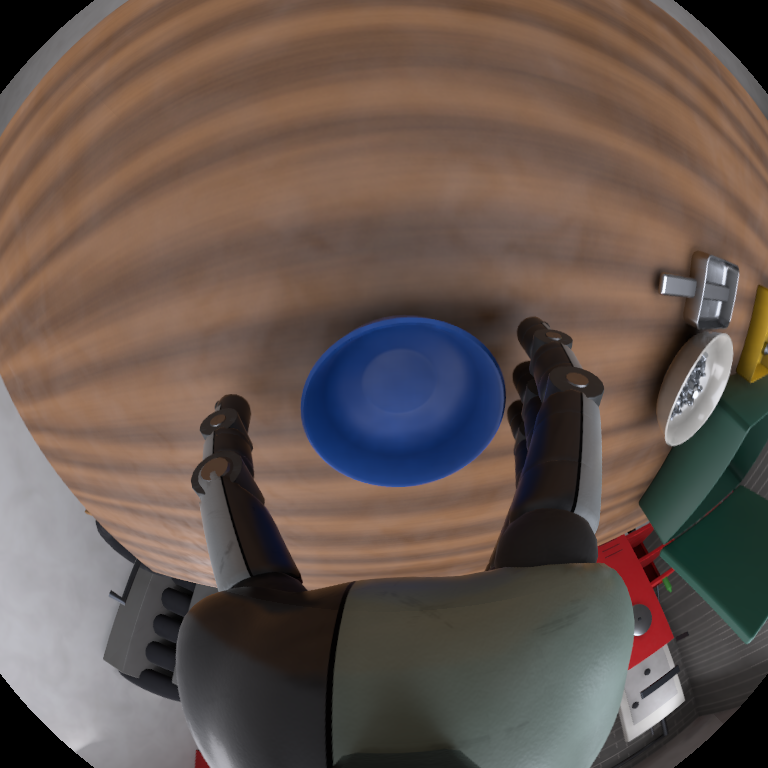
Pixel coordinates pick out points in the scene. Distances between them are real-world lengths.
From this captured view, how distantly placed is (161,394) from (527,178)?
24.7 cm

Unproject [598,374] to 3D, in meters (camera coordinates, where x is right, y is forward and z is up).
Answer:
(0.147, 0.161, 0.007)

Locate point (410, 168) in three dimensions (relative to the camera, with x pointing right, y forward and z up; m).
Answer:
(0.012, 0.102, 0.094)

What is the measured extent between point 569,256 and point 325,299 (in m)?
0.130

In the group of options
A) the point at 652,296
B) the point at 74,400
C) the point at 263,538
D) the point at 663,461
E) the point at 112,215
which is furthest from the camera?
the point at 663,461

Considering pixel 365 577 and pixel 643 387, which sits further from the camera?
pixel 365 577

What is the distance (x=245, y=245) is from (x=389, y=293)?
74mm

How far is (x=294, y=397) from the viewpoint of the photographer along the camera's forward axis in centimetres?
15.9

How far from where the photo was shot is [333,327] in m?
0.140

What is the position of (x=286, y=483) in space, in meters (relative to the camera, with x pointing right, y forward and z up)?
(-0.072, 0.197, -0.073)

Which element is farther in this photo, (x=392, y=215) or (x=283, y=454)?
(x=283, y=454)

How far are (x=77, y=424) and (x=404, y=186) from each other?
0.337 m

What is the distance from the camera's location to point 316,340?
0.143 metres

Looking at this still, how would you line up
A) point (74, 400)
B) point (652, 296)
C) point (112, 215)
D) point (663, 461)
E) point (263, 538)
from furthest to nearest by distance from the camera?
point (663, 461), point (74, 400), point (652, 296), point (112, 215), point (263, 538)

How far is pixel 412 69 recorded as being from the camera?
7.4cm

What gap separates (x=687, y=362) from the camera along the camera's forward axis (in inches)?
4.97

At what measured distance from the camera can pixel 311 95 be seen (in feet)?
0.263

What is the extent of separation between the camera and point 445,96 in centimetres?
8.2

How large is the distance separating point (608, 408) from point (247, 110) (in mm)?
294

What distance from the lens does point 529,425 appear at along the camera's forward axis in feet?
0.321

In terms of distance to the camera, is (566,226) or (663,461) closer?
(566,226)

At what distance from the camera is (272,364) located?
148mm

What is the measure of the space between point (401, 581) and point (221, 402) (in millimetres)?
124
